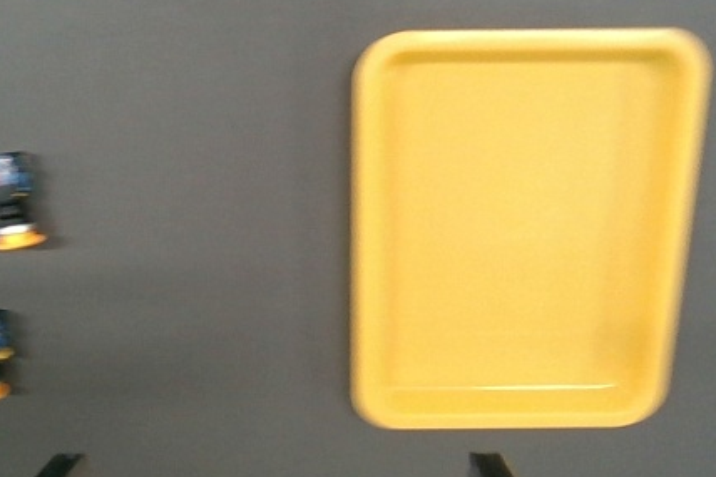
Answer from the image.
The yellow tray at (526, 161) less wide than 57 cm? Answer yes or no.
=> Yes
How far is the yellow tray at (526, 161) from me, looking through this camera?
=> 52.9 cm
